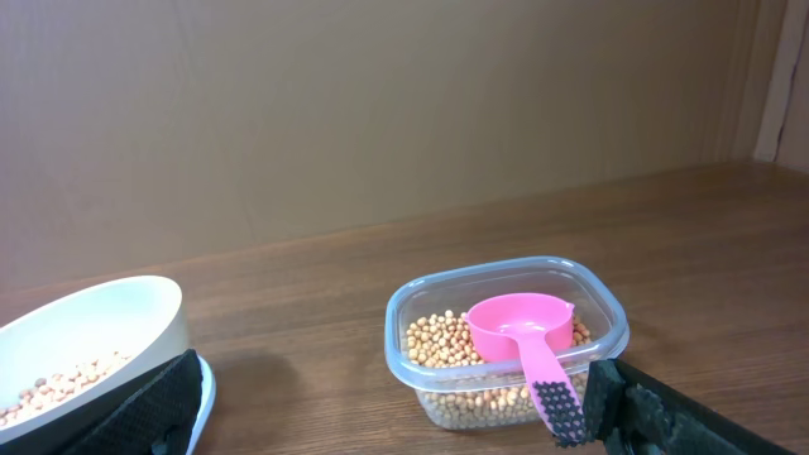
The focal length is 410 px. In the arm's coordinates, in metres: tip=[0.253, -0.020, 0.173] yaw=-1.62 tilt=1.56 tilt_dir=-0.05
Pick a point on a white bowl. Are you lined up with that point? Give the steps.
White bowl: pixel (121, 316)
Where the gripper would land if it went straight down: below the image
Offset right in the image ≈ -0.283 m
Offset up in the image ≈ 0.230 m
Image right, in the arm's axes = (cos(yaw), sin(yaw)) = (cos(-1.62), sin(-1.62)) = (-0.049, -0.999)
Image up, in the arm's axes = (-sin(yaw), cos(yaw)) = (0.999, -0.049)
Move = offset right × image right + offset up × image up = -0.283 × (-0.049, -0.999) + 0.230 × (0.999, -0.049) = (0.244, 0.271) m
New position = tip + move = (0.253, -0.020) + (0.244, 0.271) = (0.497, 0.251) m
Distance to move = √(0.244² + 0.271²) = 0.365 m
Lined up (within 0.02 m)? 0.365 ≥ 0.02, so no
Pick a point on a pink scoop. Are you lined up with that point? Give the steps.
Pink scoop: pixel (521, 322)
Where the gripper would land if it went straight down: below the image
Offset right in the image ≈ 0.069 m
Offset up in the image ≈ 0.186 m
Image right, in the arm's axes = (cos(yaw), sin(yaw)) = (cos(-1.62), sin(-1.62)) = (-0.049, -0.999)
Image up, in the arm's axes = (-sin(yaw), cos(yaw)) = (0.999, -0.049)
Move = offset right × image right + offset up × image up = 0.069 × (-0.049, -0.999) + 0.186 × (0.999, -0.049) = (0.182, -0.078) m
New position = tip + move = (0.253, -0.020) + (0.182, -0.078) = (0.435, -0.098) m
Distance to move = √(0.182² + (-0.078)²) = 0.198 m
Lined up (within 0.02 m)? 0.198 ≥ 0.02, so no
